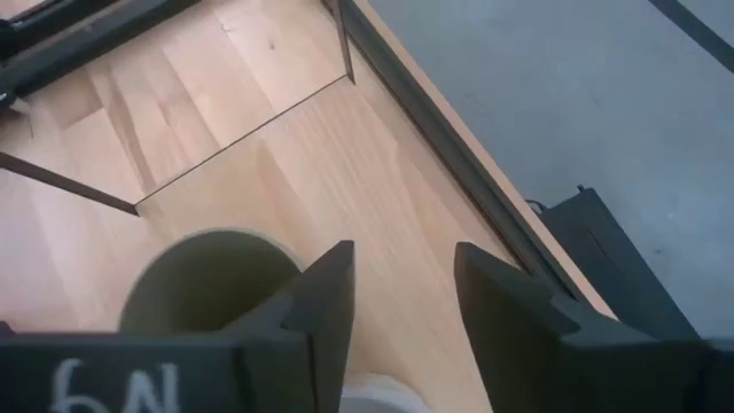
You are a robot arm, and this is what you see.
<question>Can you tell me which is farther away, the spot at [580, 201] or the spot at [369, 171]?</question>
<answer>spot at [580, 201]</answer>
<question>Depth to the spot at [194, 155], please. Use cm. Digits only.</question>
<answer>34.9</answer>
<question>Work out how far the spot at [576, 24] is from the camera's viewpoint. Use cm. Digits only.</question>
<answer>133.1</answer>
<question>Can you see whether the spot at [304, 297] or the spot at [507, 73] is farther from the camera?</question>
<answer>spot at [507, 73]</answer>
